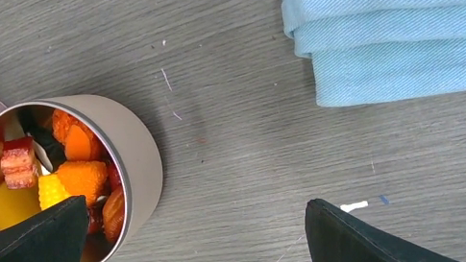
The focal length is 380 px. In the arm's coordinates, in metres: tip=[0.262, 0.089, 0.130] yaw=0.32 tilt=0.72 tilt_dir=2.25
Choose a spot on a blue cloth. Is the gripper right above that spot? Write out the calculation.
Blue cloth: pixel (399, 11)
Spot straight below the gripper: (248, 151)
Error right in the image ~ 0.079 m
Error up in the image ~ 0.080 m
Image right, in the arm's axes = (cos(yaw), sin(yaw)) = (cos(0.32), sin(0.32)) = (0.949, 0.315)
Image up, in the arm's axes = (-sin(yaw), cos(yaw)) = (-0.315, 0.949)
Move = error right * image right + error up * image up = 0.079 * (0.949, 0.315) + 0.080 * (-0.315, 0.949) = (0.050, 0.101) m
Goal = tip + move = (0.262, 0.089) + (0.050, 0.101) = (0.312, 0.190) m
Distance to move = sqrt(0.050**2 + 0.101**2) = 0.113 m
Lined up (within 0.02 m)? 0.113 >= 0.02, so no
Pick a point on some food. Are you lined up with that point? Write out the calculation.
Food: pixel (18, 165)
Spot straight below the gripper: (248, 151)
Error right in the image ~ -0.147 m
Error up in the image ~ -0.008 m
Image right, in the arm's axes = (cos(yaw), sin(yaw)) = (cos(0.32), sin(0.32)) = (0.949, 0.315)
Image up, in the arm's axes = (-sin(yaw), cos(yaw)) = (-0.315, 0.949)
Move = error right * image right + error up * image up = -0.147 * (0.949, 0.315) + (-0.008) * (-0.315, 0.949) = (-0.137, -0.054) m
Goal = tip + move = (0.262, 0.089) + (-0.137, -0.054) = (0.125, 0.035) m
Distance to move = sqrt((-0.137)**2 + (-0.054)**2) = 0.147 m
Lined up (within 0.02 m)? 0.147 >= 0.02, so no
